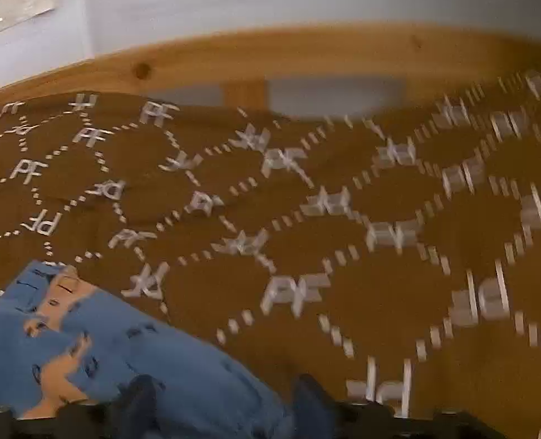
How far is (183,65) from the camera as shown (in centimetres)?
41.3

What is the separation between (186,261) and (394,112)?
0.232 m

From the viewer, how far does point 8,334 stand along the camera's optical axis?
0.166 metres

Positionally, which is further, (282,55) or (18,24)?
(18,24)

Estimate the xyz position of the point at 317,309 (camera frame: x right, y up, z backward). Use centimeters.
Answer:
(2.4, -4.5, -20.8)

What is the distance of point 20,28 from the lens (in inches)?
18.48

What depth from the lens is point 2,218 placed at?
1.082 feet

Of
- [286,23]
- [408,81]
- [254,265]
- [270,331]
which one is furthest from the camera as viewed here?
[286,23]

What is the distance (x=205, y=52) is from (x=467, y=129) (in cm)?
26.5

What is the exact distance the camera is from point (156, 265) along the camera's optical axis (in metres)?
0.272

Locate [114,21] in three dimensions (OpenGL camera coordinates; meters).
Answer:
(-0.189, 0.262, -0.461)

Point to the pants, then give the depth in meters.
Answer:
(25,363), 0.154 meters

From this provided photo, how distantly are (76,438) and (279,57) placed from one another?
1.300ft

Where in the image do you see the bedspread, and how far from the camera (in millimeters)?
[387, 263], 224 millimeters

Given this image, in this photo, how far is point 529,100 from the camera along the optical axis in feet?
0.965

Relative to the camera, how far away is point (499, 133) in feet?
0.920

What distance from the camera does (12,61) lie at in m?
0.490

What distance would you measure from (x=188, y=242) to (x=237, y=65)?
21.0 centimetres

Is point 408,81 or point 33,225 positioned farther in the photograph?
point 408,81
